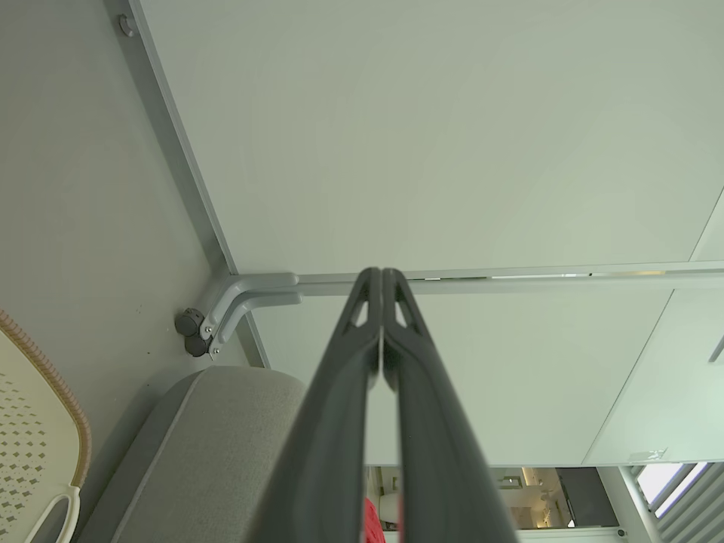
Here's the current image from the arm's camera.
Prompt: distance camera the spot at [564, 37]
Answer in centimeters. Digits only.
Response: 59.0

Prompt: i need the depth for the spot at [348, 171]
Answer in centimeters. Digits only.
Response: 78.4

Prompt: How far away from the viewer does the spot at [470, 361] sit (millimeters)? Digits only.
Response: 1141

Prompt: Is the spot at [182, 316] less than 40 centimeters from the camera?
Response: nope

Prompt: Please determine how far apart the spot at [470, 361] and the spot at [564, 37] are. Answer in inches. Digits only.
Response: 34.2

